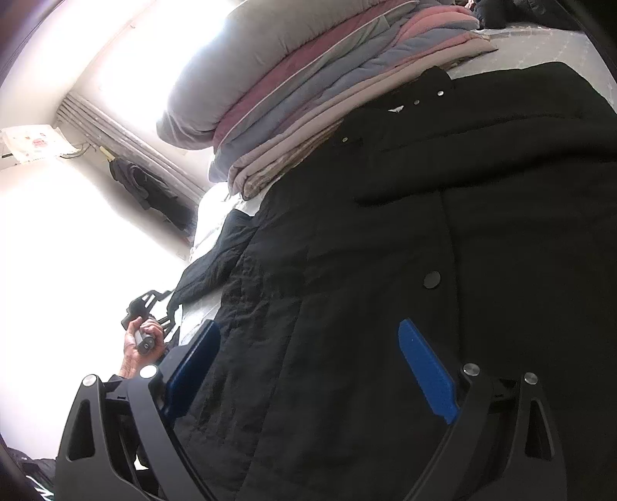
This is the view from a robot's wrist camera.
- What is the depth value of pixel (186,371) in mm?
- about 76mm
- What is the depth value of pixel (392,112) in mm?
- about 333mm
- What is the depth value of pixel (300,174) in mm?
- about 431mm
